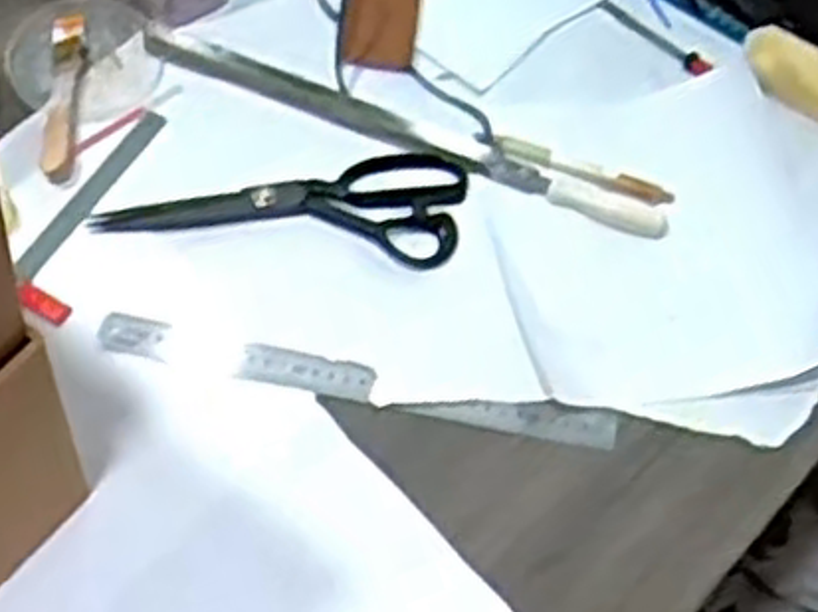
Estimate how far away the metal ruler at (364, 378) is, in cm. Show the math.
Opposite edges: (96, 329), (615, 437)
Real size across the line of sight ≈ 32.8 cm
Size in pixels = sqrt((615 - 96)^2 + (437 - 329)^2) = 530 px
Focal length ≈ 1280 px
Depth = focal length * real size / size in pixels = 1280 * 32.8 / 530 = 79.2 cm
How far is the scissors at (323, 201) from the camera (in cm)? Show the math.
Opposite edges: (97, 215), (452, 256)
Real size across the line of sight ≈ 23.5 cm
Size in pixels = sqrt((452 - 97)^2 + (256 - 215)^2) = 357 px
Depth = focal length * real size / size in pixels = 1280 * 23.5 / 357 = 84.3 cm
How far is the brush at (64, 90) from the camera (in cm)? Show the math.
Opposite edges: (73, 13), (59, 185)
Real size across the line of sight ≈ 11.6 cm
Size in pixels = sqrt((73 - 59)^2 + (185 - 13)^2) = 173 px
Depth = focal length * real size / size in pixels = 1280 * 11.6 / 173 = 85.8 cm
